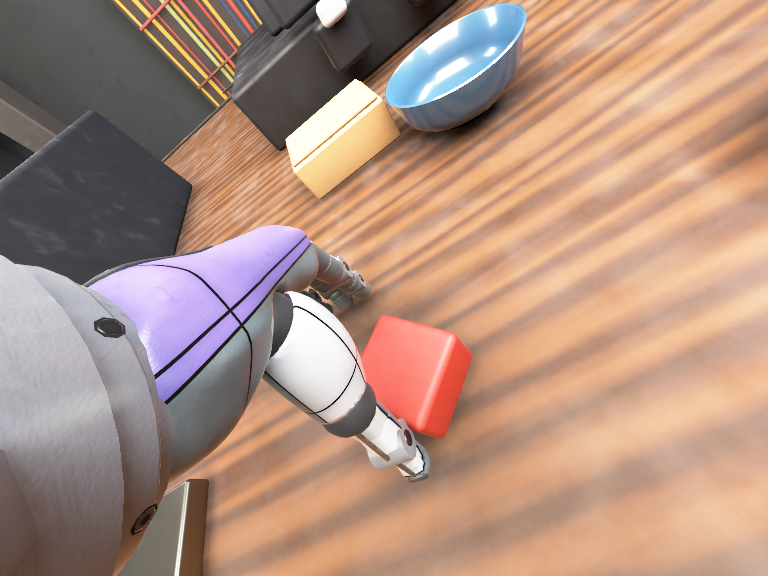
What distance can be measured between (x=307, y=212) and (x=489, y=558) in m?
0.335

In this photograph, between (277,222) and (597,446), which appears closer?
(597,446)

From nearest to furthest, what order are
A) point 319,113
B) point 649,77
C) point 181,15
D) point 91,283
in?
point 91,283 < point 649,77 < point 319,113 < point 181,15

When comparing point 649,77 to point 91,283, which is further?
point 649,77

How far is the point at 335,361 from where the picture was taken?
0.304 feet

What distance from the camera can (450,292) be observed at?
196 millimetres

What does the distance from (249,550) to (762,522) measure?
23.8 centimetres

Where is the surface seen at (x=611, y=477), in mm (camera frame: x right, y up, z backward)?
(91, -76, -117)

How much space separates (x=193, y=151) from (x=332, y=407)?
110.4 centimetres

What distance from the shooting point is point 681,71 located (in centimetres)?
19.0

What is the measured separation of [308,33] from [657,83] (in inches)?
16.39

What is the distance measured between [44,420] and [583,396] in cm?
16.8

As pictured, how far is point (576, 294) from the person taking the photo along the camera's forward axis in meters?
0.156

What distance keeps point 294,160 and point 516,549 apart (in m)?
0.353

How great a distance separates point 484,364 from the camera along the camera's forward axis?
16.3 cm

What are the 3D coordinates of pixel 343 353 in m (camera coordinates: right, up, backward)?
(-0.013, -0.021, -0.095)

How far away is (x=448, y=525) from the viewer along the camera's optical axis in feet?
0.445

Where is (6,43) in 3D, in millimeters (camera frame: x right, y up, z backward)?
(-2203, 1427, -1699)

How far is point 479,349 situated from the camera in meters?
0.168

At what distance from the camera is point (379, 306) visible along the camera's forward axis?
0.222 meters

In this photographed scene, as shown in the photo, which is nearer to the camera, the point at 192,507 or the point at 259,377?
the point at 259,377

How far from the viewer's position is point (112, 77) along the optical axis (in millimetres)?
1927

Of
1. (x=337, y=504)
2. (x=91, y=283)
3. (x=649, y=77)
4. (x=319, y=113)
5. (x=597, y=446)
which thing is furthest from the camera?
(x=319, y=113)
